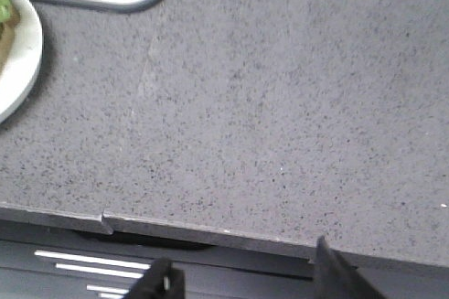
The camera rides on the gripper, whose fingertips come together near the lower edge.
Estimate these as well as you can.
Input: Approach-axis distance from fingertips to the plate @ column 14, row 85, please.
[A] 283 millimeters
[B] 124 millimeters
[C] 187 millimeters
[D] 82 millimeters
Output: A
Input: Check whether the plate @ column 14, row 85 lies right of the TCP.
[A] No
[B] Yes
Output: A
